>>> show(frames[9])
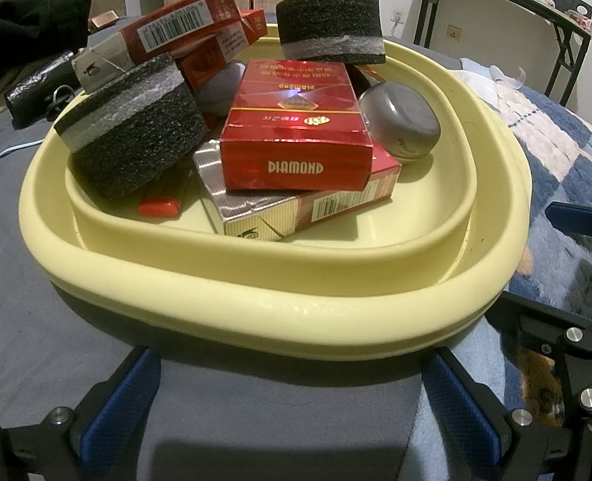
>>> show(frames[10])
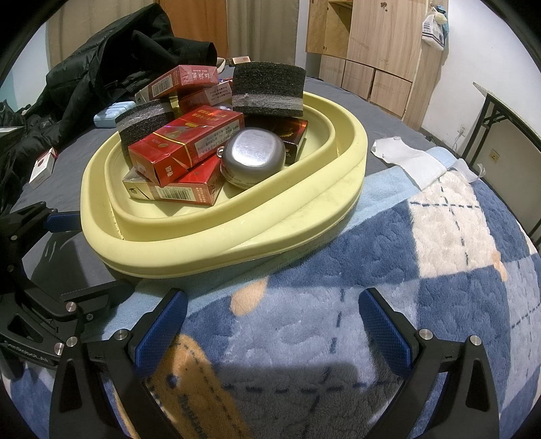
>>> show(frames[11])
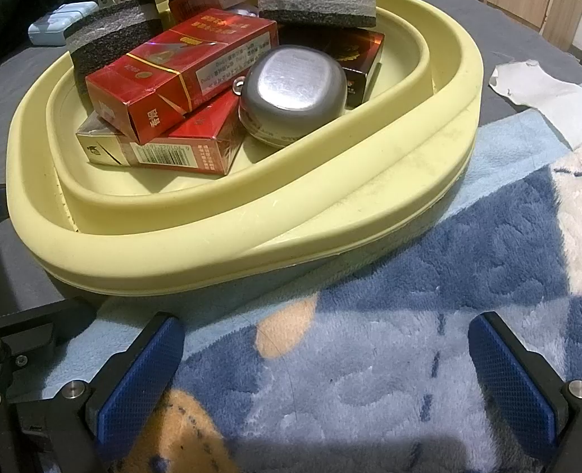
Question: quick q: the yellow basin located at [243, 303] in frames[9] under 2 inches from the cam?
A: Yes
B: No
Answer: B

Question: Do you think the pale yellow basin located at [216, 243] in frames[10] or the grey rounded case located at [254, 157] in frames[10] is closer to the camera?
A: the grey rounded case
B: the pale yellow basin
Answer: B

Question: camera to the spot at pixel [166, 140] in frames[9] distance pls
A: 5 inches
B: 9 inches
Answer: A

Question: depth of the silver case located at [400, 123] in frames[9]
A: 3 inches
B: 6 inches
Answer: B

